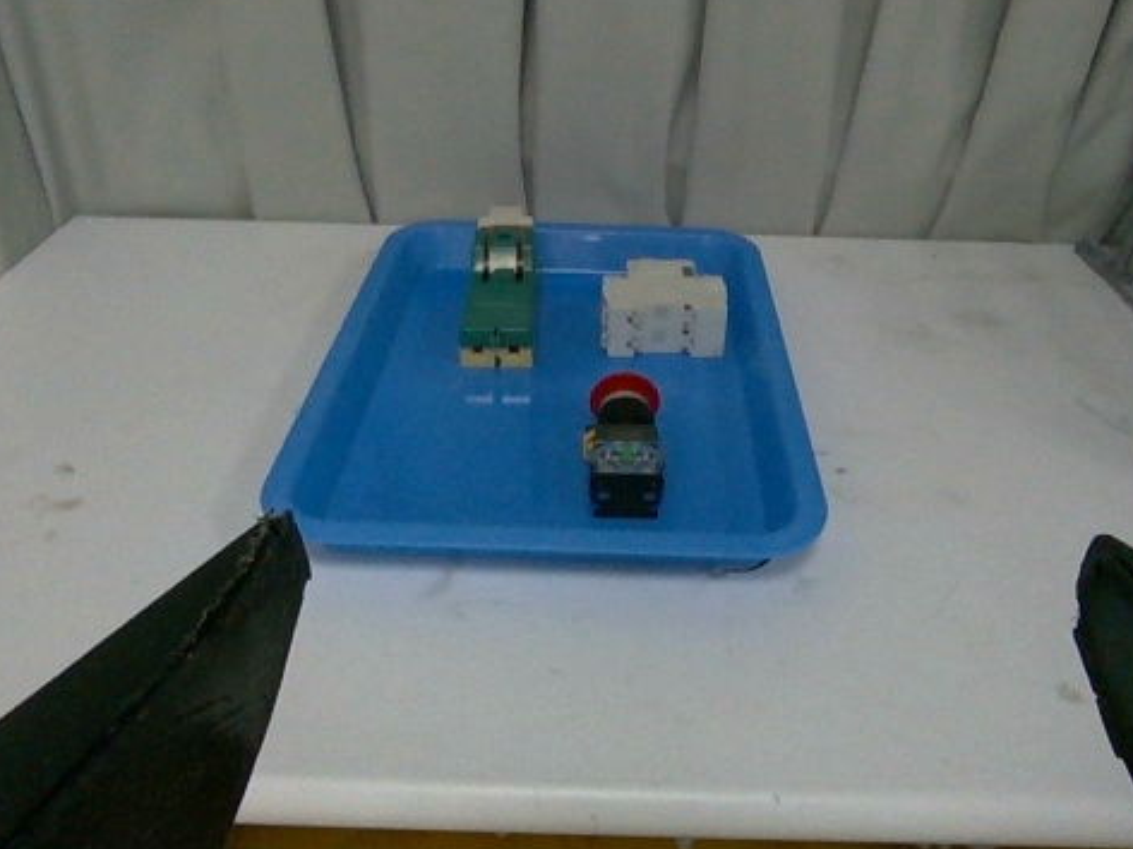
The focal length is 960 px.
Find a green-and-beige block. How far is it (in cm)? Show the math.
Pixel: (502, 300)
Edge pixels: (469, 288), (536, 288)
Span in pixels = 536 − 469 = 67 px
True span ≈ 4.3 cm
Distance from the camera = focal length × true span ÷ span in pixels = 960 × 4.3 ÷ 67 = 61.6 cm
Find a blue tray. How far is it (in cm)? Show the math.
Pixel: (414, 468)
Edge pixels: (318, 377), (798, 399)
Span in pixels = √((798 − 318)² + (399 − 377)²) = 481 px
True span ≈ 26.3 cm
Distance from the camera = focal length × true span ÷ span in pixels = 960 × 26.3 ÷ 481 = 52.5 cm
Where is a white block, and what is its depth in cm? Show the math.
Pixel: (663, 312)
Edge pixels: (603, 308), (726, 308)
Span in pixels = 726 − 603 = 123 px
True span ≈ 7.5 cm
Distance from the camera = focal length × true span ÷ span in pixels = 960 × 7.5 ÷ 123 = 58.5 cm
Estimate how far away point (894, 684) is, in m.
0.396
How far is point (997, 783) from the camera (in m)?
0.359
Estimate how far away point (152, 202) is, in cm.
76.4
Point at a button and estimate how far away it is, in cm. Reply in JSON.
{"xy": [625, 440], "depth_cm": 47.8}
